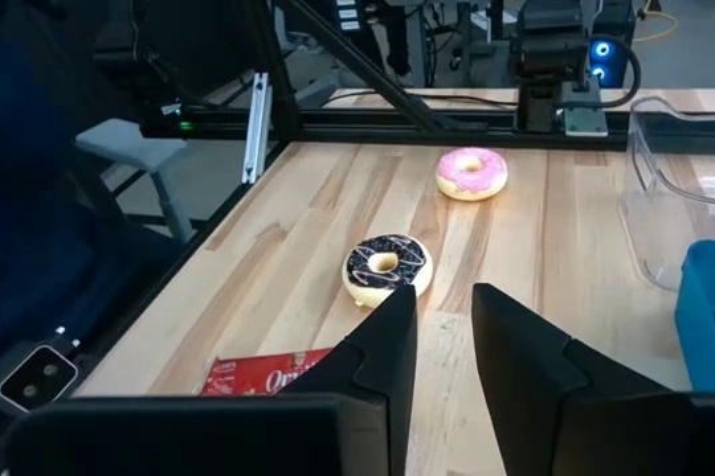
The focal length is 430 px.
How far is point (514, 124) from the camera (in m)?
0.57
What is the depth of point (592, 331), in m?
0.35
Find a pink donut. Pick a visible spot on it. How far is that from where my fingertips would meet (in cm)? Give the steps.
Where the fingertips would meet: pixel (454, 308), depth ~ 10.9 cm
Pink donut: pixel (472, 165), depth ~ 50.6 cm
Forward = object depth - fingertip depth = 50.6 - 10.9 = 39.7 cm
Right of the fingertips ~ 5.9 cm
Down from the fingertips ~ -10.0 cm
Straight-line distance = sqrt(forward**2 + right**2 + down**2) = sqrt(39.7**2 + 5.9**2 + (-10.0)**2) = 41.4 cm
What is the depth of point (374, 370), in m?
0.06
